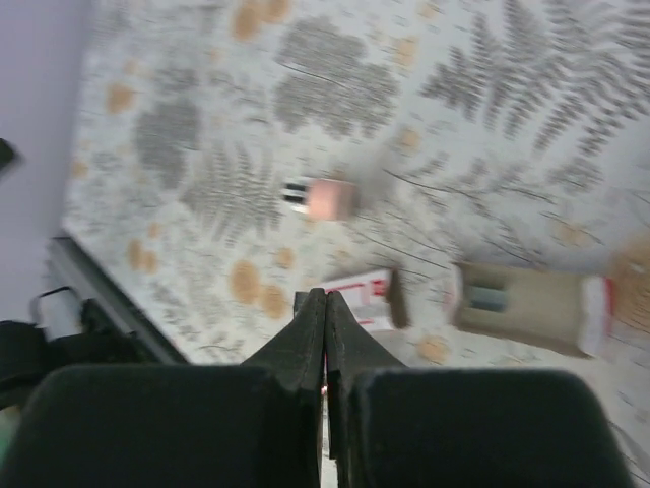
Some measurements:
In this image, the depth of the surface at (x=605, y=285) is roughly 18.0cm.
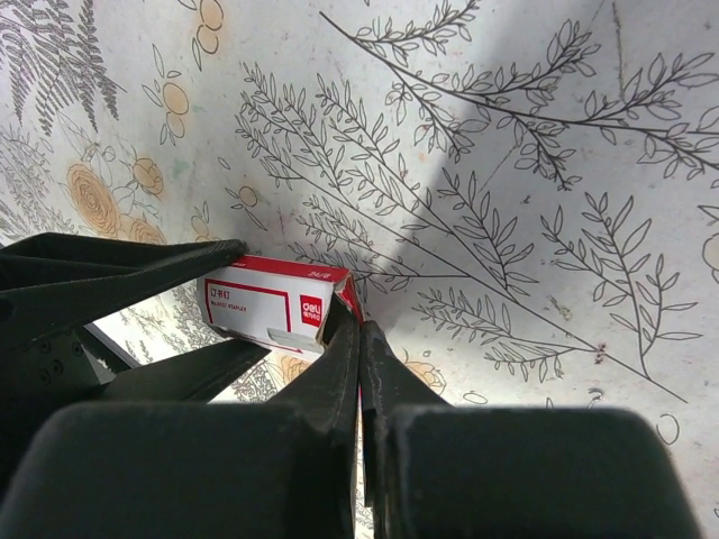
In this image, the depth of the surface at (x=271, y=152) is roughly 14.6cm.
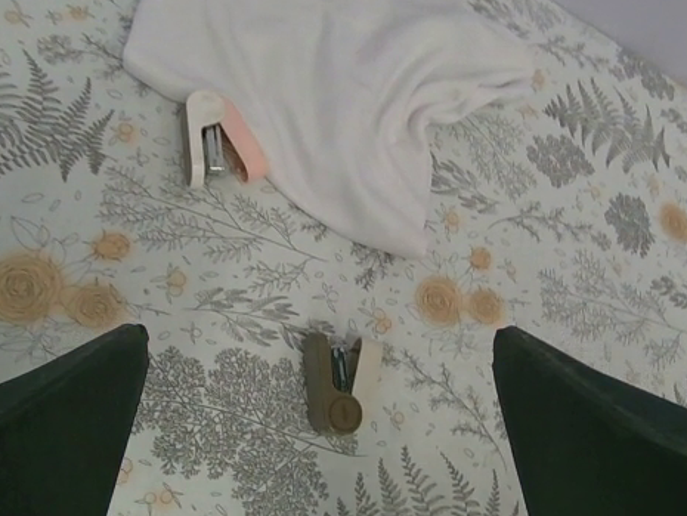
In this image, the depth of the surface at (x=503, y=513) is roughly 39.8cm.
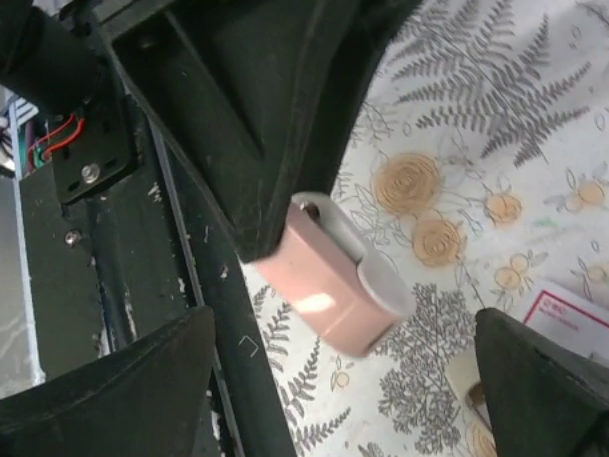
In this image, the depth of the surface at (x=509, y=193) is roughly 27.4cm.
